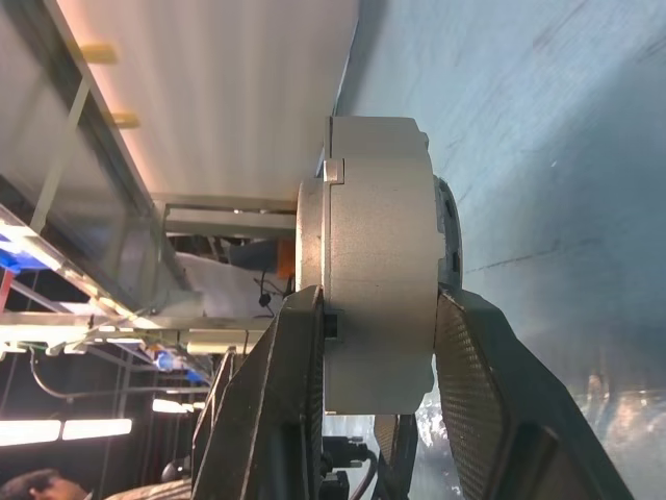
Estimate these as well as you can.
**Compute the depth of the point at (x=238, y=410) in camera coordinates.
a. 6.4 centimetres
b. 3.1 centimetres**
a.

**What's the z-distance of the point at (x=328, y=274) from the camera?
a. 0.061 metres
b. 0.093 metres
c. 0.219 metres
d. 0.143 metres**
b.

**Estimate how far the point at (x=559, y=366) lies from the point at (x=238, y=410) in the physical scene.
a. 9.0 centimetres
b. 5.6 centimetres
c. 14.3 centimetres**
c.

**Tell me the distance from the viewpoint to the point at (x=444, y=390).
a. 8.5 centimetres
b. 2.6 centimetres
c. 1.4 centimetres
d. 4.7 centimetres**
a.

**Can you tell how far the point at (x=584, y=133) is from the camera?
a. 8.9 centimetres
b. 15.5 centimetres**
b.

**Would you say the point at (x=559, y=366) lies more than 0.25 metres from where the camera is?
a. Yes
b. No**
b.

